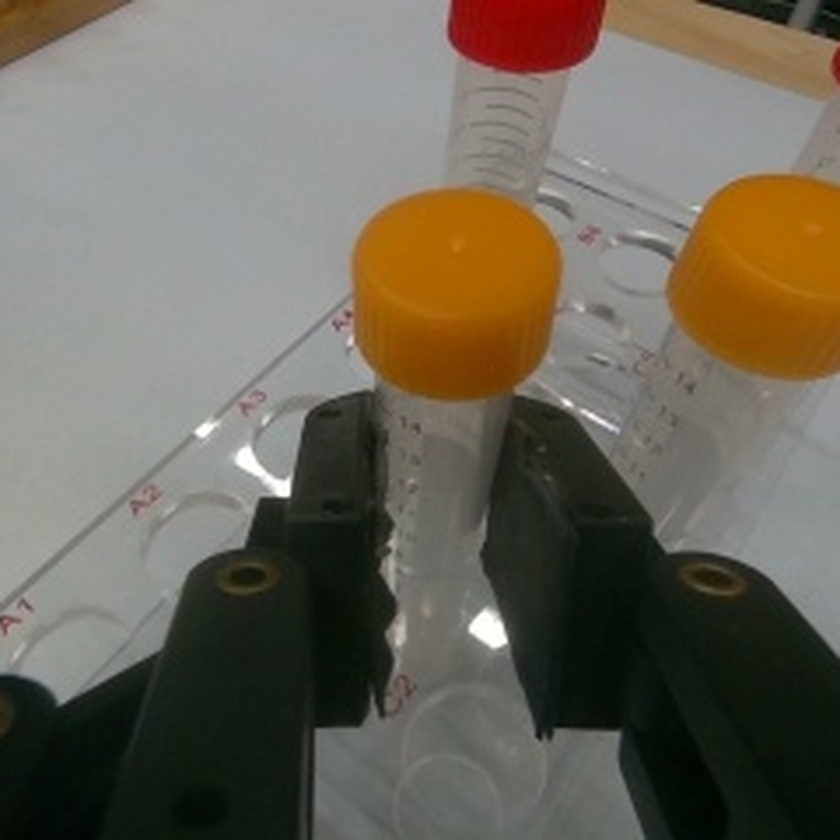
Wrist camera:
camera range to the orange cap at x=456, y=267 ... 2 inches
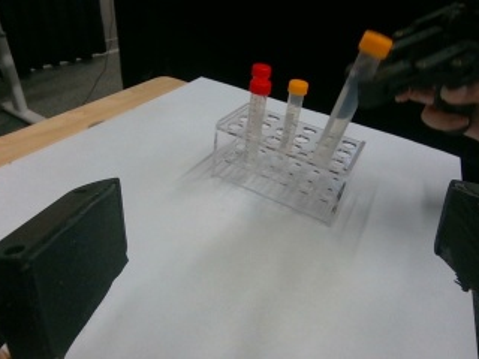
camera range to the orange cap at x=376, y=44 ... 9 inches
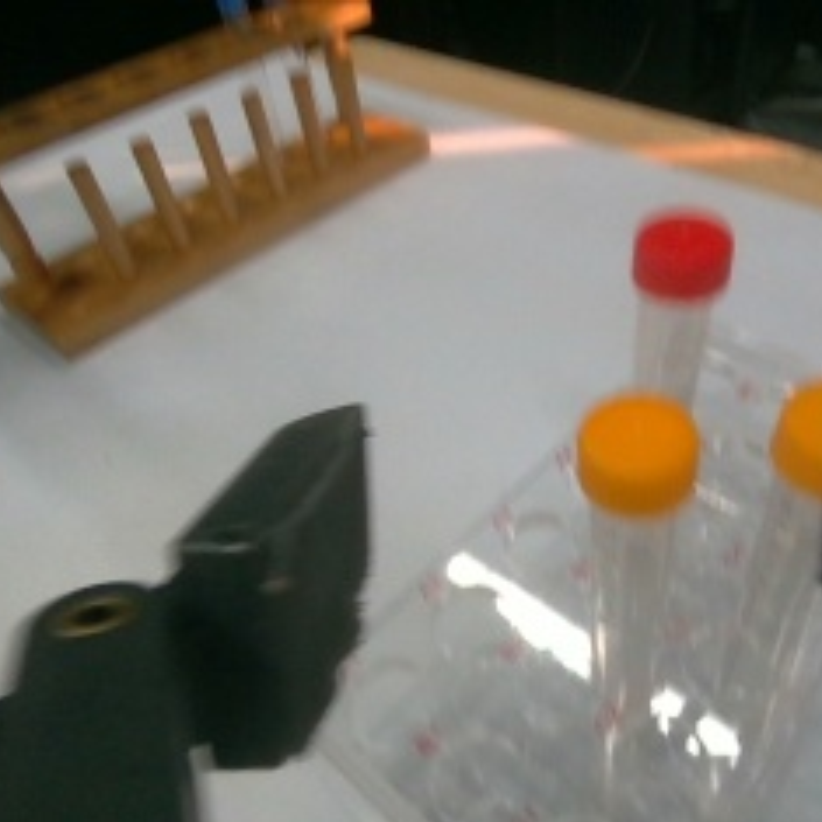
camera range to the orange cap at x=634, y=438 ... 5 inches
